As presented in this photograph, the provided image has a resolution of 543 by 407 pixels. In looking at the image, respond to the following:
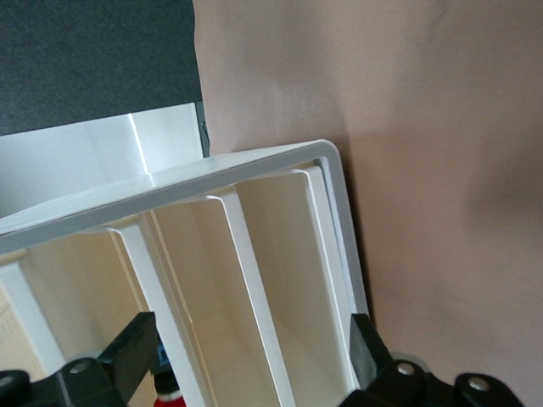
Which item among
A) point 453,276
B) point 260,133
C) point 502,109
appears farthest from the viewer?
point 260,133

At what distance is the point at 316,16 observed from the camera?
23.7 cm

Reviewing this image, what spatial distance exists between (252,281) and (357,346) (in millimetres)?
111

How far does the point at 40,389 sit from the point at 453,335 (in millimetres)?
206

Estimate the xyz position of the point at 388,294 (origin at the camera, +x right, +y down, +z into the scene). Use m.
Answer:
(0.087, 0.067, 0.250)

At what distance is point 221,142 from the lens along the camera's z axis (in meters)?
0.61

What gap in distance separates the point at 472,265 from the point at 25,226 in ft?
0.80

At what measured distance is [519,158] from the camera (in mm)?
136

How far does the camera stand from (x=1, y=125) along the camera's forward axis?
7.340ft

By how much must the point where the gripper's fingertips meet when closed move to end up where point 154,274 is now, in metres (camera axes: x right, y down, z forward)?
(-0.067, -0.019, 0.049)

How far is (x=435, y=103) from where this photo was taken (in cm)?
16.6

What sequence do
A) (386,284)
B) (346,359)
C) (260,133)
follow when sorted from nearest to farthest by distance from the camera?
1. (386,284)
2. (346,359)
3. (260,133)

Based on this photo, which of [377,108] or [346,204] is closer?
[377,108]

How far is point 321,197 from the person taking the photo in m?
0.25

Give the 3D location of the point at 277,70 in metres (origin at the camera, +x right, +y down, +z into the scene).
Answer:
(0.003, -0.133, 0.319)

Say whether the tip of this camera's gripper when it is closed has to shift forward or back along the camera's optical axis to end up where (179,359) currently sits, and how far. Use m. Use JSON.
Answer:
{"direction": "forward", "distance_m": 0.061}

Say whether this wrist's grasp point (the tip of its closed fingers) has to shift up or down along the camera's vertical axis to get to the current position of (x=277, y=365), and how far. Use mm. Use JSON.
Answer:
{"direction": "down", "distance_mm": 60}

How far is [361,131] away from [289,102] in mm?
108

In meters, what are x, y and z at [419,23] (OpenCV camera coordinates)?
(0.072, -0.091, 0.162)

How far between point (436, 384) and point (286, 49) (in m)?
0.27

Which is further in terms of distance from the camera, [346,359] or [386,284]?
[346,359]

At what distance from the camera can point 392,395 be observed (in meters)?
0.09

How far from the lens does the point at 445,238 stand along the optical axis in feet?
0.60

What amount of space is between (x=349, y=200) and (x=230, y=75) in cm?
28.0

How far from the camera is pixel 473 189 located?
0.16m

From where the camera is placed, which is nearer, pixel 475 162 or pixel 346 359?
pixel 475 162

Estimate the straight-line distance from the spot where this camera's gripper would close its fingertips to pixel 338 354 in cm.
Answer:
17.7
